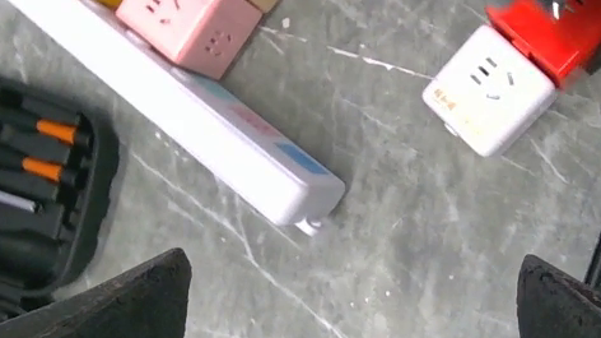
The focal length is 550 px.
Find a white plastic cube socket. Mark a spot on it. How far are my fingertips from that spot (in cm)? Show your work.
Where the fingertips would meet: at (352, 264), depth ≈ 14.9 cm
White plastic cube socket: at (490, 93), depth ≈ 31.4 cm
Forward = object depth - fingertip depth = 31.4 - 14.9 = 16.5 cm
Right of the fingertips ≈ 7.2 cm
Down from the fingertips ≈ -7.8 cm
Distance = sqrt(forward^2 + right^2 + down^2) = sqrt(16.5^2 + 7.2^2 + (-7.8)^2) = 19.6 cm
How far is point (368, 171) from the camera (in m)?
0.385
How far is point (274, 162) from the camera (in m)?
0.313
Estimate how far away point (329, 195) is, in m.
0.354
